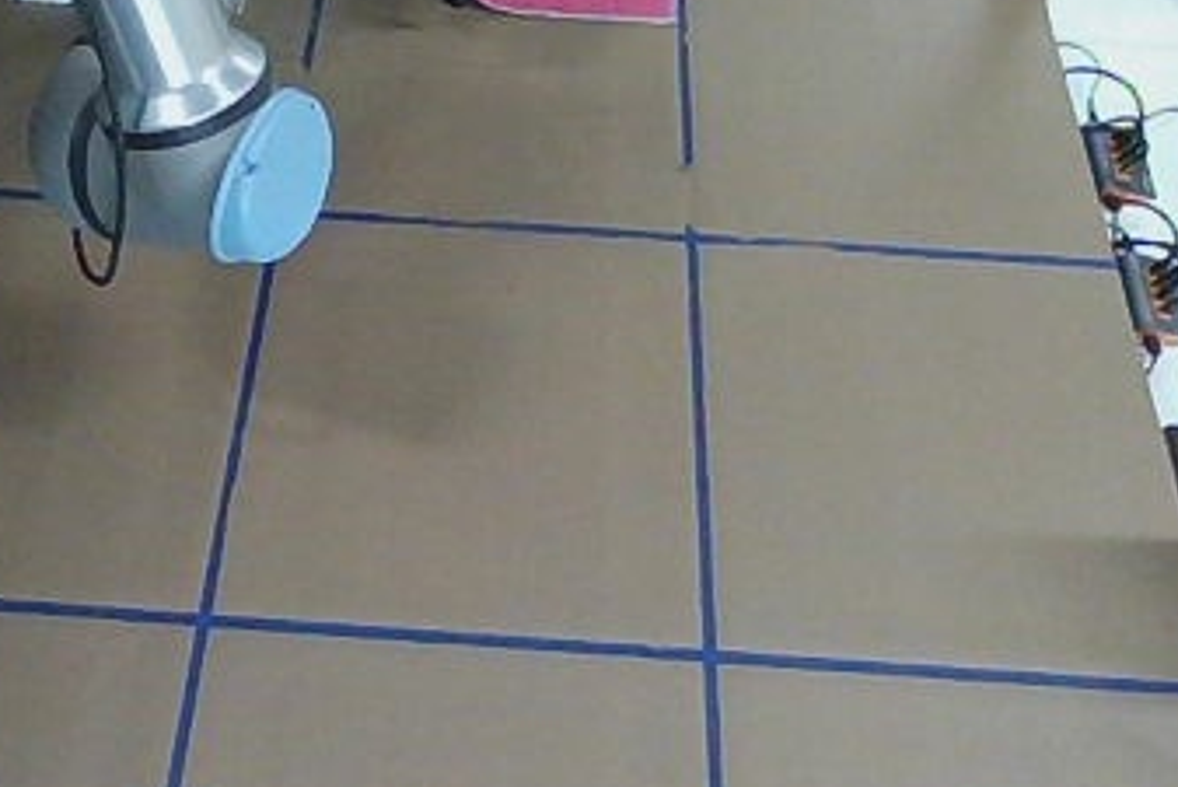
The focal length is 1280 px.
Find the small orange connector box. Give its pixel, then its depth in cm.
(1116, 148), 138.0 cm
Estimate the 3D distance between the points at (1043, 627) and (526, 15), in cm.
78.2
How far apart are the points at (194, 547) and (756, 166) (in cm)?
65.7
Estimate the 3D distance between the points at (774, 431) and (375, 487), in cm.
34.9
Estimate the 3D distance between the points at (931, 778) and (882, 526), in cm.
19.9
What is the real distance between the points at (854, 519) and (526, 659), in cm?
30.2
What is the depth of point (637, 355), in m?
1.162
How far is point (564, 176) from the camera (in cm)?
127.7
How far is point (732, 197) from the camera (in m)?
1.265
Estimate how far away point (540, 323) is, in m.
1.180
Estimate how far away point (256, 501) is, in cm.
108.1
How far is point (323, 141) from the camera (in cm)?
86.9
